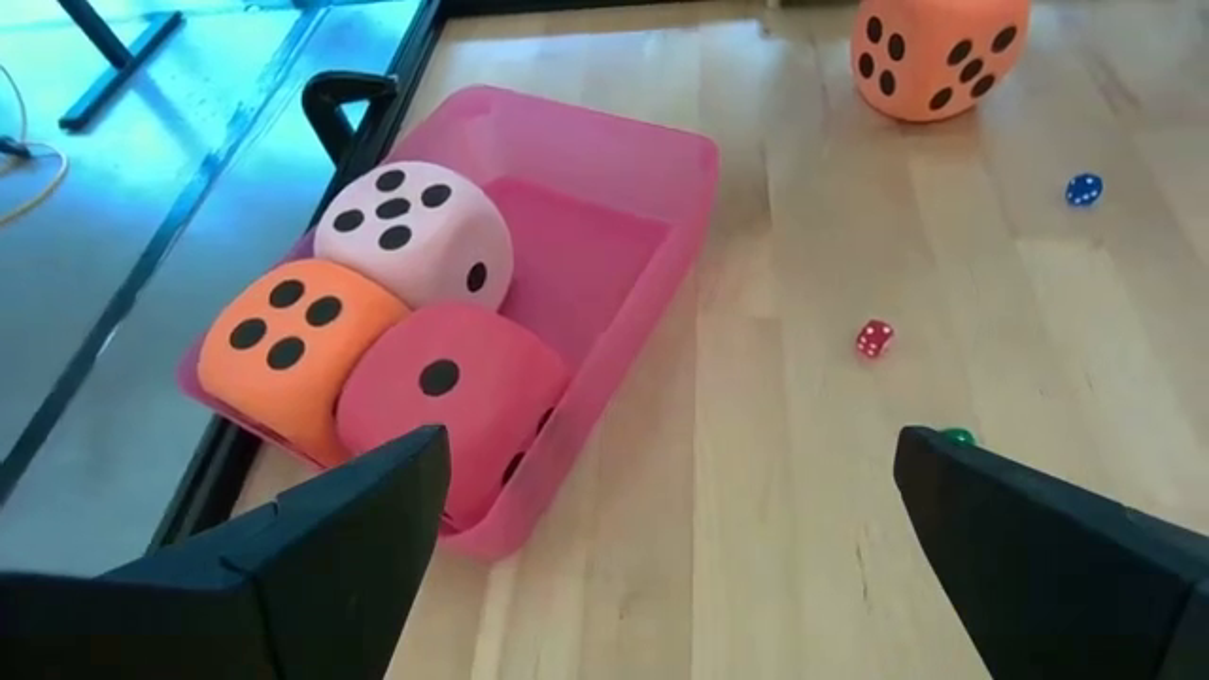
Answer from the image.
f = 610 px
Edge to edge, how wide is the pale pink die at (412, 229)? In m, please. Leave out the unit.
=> 0.096
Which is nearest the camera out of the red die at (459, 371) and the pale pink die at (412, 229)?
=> red die
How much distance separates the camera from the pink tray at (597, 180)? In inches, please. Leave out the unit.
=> 15.5
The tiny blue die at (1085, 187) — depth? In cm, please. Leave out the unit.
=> 36.8
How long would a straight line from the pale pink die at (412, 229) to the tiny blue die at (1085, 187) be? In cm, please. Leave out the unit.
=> 39.4
